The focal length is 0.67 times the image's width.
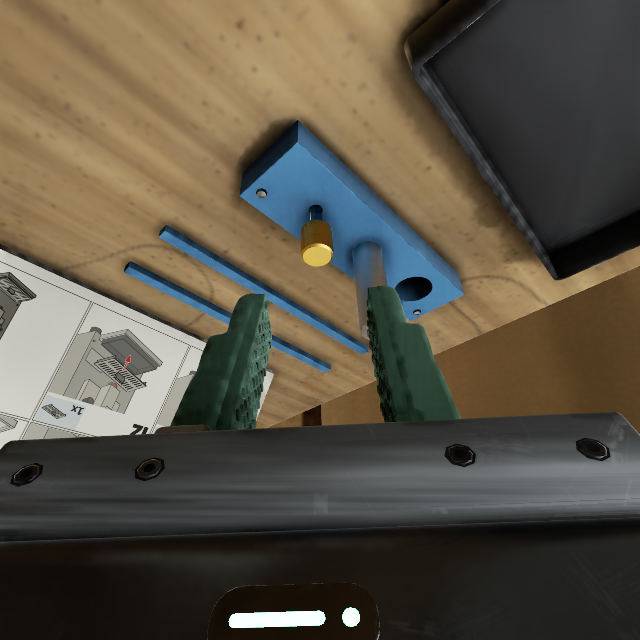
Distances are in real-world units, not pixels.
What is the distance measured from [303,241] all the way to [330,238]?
14 mm

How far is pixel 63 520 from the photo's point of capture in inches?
2.50

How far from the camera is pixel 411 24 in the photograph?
18.2cm

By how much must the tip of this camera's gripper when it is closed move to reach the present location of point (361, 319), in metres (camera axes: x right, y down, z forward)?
(0.022, 0.002, 0.064)

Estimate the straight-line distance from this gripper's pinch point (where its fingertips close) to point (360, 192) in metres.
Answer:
0.100

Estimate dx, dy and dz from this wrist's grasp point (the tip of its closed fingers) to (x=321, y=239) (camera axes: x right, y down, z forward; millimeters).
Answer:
(1, -37, 46)

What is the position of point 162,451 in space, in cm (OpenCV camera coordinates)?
(-2.7, 2.3, 7.4)

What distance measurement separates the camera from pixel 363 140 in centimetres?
22.5

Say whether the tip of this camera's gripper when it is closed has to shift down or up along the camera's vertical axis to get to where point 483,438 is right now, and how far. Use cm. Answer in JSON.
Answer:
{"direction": "down", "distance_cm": 2.2}

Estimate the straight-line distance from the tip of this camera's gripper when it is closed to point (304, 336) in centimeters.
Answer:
20.7

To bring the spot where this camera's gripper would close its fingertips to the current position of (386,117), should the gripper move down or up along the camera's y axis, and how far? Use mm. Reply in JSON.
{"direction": "up", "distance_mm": 98}

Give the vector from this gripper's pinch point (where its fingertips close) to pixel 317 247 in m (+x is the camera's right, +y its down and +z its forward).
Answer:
(-0.001, -0.033, 0.046)

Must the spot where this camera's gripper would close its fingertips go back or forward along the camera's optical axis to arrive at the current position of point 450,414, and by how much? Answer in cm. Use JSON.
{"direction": "back", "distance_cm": 6.8}

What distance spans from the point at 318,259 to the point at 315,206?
0.035 m

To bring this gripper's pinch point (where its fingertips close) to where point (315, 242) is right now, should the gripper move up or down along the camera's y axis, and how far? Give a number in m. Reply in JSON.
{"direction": "up", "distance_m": 0.035}

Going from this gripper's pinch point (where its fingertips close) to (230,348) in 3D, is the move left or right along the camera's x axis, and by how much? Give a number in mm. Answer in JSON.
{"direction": "left", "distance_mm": 25}

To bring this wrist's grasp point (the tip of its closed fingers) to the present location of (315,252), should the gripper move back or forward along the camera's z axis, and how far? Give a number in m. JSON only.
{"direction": "forward", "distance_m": 0.048}

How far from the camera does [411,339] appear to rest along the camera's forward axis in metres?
0.123

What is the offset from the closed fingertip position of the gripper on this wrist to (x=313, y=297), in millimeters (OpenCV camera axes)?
(-4, -14, 164)
